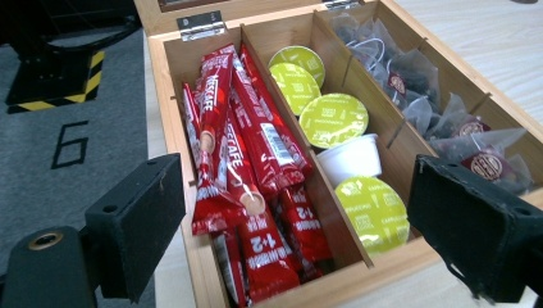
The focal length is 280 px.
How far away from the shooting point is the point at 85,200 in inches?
35.01

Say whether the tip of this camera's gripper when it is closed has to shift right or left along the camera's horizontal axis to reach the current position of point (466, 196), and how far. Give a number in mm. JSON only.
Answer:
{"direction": "right", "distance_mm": 41}

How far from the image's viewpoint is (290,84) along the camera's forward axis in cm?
23.8

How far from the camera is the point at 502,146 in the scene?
174 mm

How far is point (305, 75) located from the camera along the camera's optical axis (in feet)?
0.823

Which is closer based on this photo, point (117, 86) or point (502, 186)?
point (502, 186)

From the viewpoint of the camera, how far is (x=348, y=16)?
263mm

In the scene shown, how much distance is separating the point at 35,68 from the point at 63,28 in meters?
0.351

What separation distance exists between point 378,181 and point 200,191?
0.389 ft

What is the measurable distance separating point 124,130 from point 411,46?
1.065 metres

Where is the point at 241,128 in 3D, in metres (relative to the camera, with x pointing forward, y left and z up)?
(0.188, 0.020, 0.017)

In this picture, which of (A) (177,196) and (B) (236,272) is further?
(B) (236,272)

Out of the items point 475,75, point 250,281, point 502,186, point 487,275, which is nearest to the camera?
point 487,275

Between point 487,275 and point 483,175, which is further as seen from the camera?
point 483,175

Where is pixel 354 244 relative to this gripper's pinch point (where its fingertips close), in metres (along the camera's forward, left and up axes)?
(0.025, -0.032, -0.038)

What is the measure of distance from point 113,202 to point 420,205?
89 mm

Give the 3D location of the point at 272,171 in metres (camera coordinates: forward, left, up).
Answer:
(0.166, 0.000, -0.010)

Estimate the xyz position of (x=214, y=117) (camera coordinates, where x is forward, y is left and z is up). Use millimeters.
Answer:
(165, 34, 22)

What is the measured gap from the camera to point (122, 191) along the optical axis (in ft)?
0.235

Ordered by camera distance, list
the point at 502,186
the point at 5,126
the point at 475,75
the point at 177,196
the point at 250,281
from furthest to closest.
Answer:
1. the point at 5,126
2. the point at 475,75
3. the point at 502,186
4. the point at 250,281
5. the point at 177,196

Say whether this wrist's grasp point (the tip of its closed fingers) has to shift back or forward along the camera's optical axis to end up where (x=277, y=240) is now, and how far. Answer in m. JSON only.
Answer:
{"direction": "forward", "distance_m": 0.038}

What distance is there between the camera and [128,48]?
1.350m

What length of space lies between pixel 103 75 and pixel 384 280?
56.32 inches

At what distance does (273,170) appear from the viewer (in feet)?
0.546

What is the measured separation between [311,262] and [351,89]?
0.140 m

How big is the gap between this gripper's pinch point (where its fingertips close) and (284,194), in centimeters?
6.7

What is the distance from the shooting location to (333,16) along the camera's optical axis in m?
0.260
